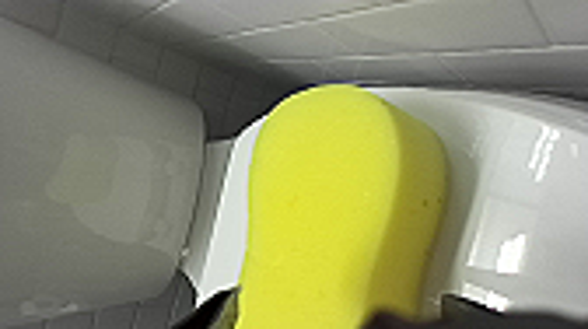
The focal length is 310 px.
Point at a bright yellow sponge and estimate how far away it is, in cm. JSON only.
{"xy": [348, 169], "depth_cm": 16.3}
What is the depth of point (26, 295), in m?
0.37
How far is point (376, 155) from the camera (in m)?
0.15
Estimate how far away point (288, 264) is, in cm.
18.1
